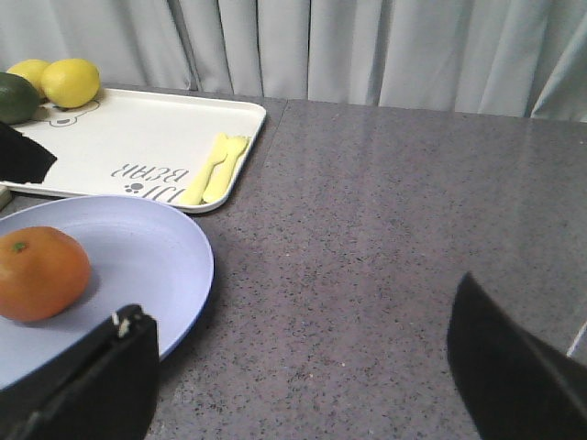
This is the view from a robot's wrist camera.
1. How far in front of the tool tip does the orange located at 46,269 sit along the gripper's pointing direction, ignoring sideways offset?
0.197 metres
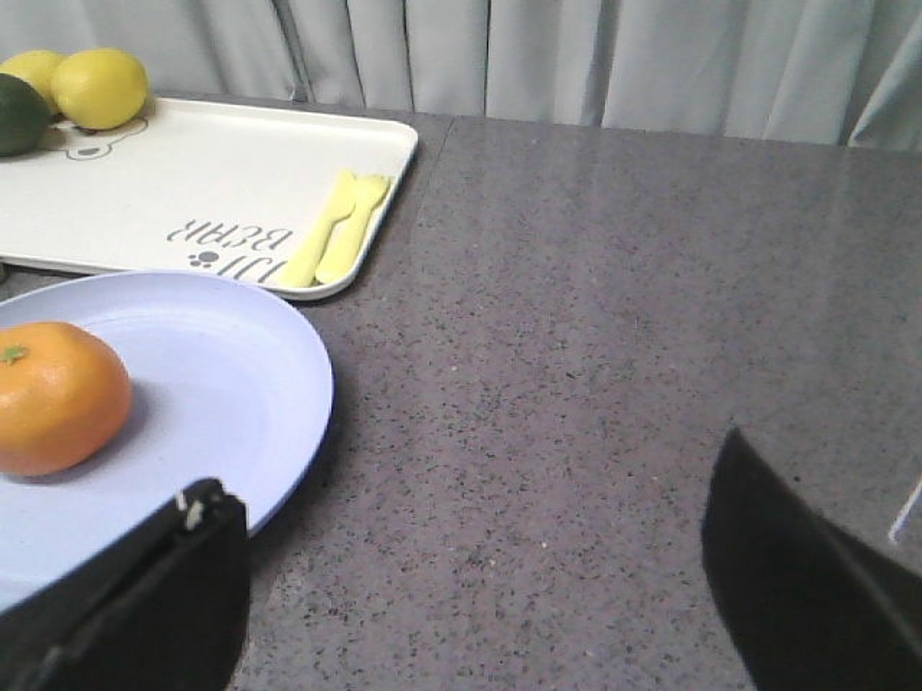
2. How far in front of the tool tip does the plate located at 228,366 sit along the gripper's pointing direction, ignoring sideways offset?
0.270 metres
